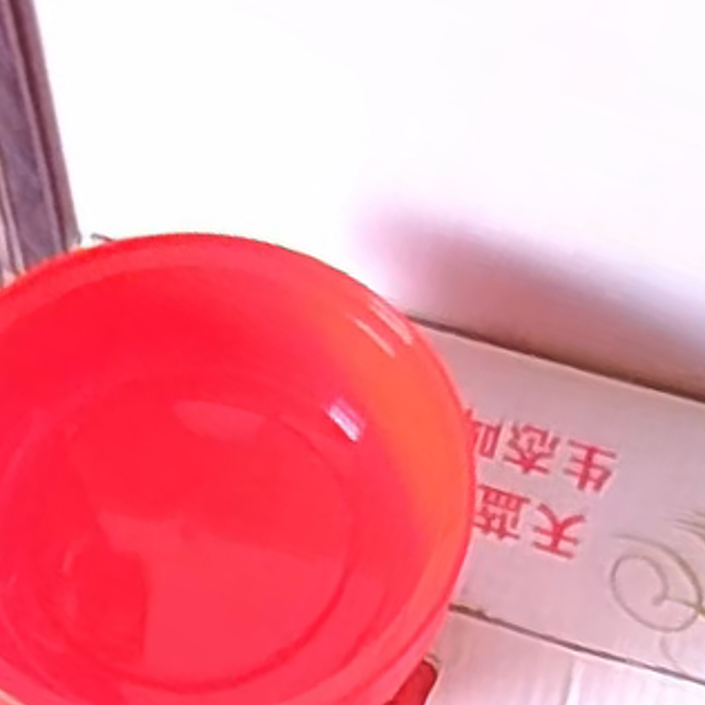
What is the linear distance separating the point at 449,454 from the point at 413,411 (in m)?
0.021

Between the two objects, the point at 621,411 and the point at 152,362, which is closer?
the point at 152,362

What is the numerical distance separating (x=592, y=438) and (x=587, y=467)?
0.014 m

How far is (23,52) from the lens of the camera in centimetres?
46.1

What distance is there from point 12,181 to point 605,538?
0.874ft

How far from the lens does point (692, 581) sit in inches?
18.12

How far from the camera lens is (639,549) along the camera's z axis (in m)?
0.468

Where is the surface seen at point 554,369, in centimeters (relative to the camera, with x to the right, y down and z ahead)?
(8.0, 0.7, 52.3)

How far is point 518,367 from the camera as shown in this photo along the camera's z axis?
520 millimetres

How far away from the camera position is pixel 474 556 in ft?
1.522

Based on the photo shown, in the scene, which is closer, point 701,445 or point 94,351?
point 94,351

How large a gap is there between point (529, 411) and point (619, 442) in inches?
1.40

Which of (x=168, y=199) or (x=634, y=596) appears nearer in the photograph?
(x=634, y=596)

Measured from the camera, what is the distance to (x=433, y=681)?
43.8 cm

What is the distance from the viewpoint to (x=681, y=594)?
1.502 feet

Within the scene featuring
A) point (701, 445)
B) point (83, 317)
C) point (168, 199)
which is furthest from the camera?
point (168, 199)

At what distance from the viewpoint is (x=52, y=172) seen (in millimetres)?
509

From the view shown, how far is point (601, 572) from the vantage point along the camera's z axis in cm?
46.4

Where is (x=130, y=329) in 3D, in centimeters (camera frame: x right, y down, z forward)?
(-7.4, -0.8, 43.4)

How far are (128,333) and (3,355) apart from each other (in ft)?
0.138

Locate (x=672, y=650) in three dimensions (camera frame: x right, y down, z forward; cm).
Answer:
(11.1, 10.3, 44.7)

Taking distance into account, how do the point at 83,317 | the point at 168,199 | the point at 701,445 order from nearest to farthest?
the point at 83,317, the point at 701,445, the point at 168,199

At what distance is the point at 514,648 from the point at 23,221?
26.0 centimetres
